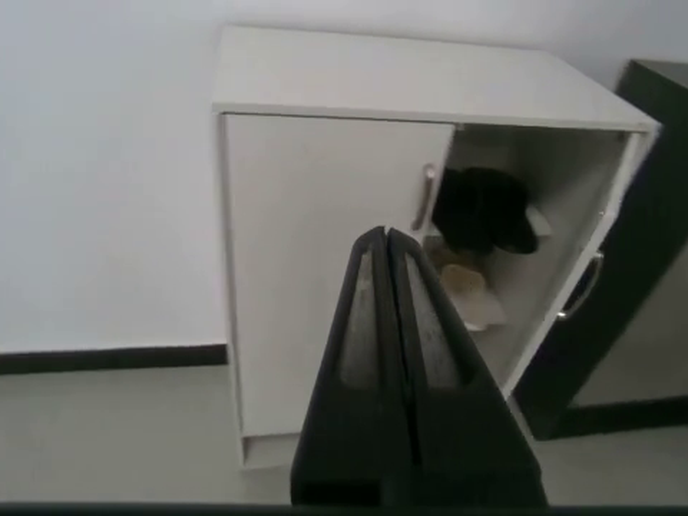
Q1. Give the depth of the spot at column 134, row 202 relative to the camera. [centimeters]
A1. The spot at column 134, row 202 sits about 49.4 cm away.

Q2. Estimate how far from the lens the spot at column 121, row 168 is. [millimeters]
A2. Its depth is about 468 mm.

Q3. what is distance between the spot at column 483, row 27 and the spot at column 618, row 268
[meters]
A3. Close to 0.295 m.

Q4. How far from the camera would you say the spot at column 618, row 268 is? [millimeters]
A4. Around 508 mm.

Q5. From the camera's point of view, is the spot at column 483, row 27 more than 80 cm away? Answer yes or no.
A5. No

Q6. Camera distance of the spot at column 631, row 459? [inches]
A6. Depth: 26.6 in.

